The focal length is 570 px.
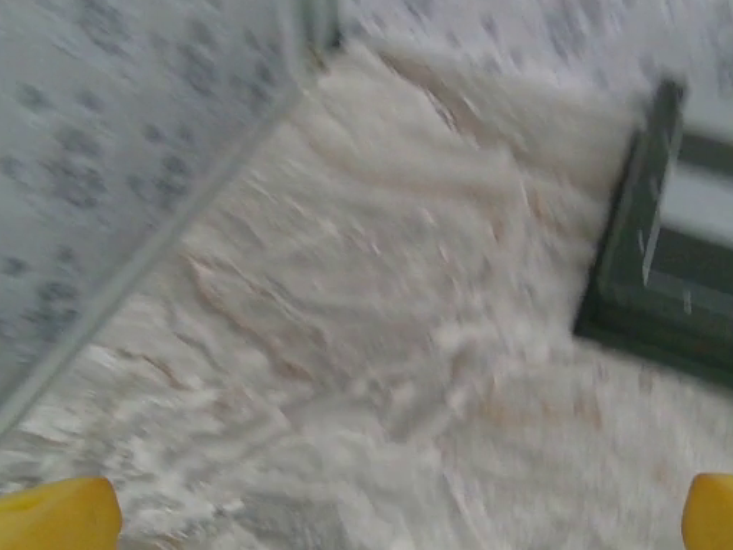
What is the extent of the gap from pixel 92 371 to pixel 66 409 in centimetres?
2.1

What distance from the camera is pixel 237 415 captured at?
26.2 cm

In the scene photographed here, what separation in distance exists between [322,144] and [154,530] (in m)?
0.244

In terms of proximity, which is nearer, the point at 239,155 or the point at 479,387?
the point at 479,387

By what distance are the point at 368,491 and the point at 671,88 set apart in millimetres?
290

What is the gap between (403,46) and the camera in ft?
1.445

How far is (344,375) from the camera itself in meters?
0.272

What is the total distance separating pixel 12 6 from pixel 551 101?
317 millimetres

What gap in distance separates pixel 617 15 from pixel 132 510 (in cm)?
40.6

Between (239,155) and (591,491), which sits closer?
(591,491)

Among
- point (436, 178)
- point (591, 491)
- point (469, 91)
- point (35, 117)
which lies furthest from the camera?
point (469, 91)

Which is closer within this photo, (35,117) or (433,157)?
(35,117)

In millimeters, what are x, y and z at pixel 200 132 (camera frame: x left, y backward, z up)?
(117, -405, 100)

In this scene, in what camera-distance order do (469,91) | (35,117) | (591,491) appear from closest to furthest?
(591,491)
(35,117)
(469,91)

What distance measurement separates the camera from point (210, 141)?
41.8 cm

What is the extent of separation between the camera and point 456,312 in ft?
0.957

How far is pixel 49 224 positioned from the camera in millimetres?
313

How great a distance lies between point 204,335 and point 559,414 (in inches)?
7.00

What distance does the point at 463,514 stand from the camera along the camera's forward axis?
0.761ft

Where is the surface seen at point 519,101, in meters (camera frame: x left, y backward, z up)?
(-0.107, -0.395, 0.122)

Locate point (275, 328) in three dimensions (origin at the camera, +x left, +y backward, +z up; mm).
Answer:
(46, -289, -27)

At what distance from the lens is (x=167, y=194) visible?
39.4cm

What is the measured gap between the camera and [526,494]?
0.235m
